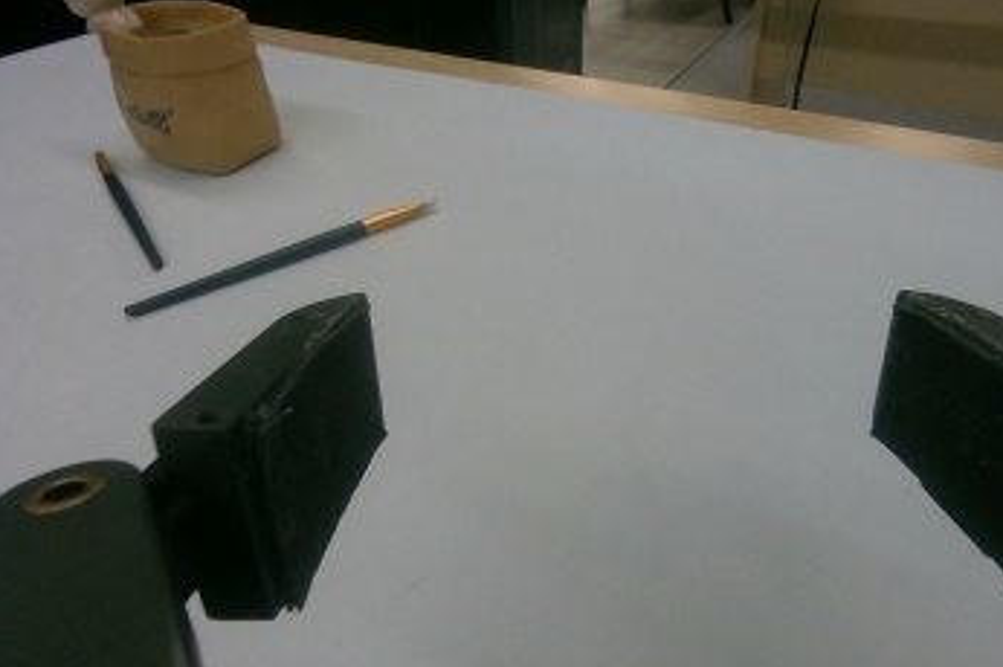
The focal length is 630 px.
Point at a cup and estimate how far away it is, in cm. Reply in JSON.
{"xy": [195, 102], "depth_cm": 34.2}
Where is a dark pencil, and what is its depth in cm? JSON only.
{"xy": [392, 218], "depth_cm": 32.7}
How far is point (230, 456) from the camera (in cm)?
6.5
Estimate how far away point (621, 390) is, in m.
0.240
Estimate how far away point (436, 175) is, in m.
0.372
